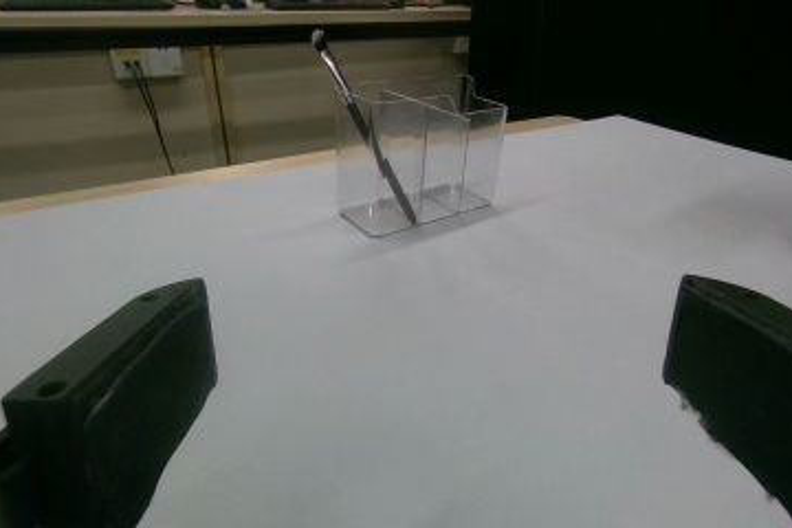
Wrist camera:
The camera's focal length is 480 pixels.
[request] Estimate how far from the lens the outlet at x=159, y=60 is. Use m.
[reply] 1.263 m.
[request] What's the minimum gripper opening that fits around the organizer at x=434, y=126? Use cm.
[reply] About 13.2 cm.
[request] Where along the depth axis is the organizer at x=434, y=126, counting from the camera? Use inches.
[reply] 13.4 in.
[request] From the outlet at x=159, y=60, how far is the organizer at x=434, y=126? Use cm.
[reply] 121.4 cm
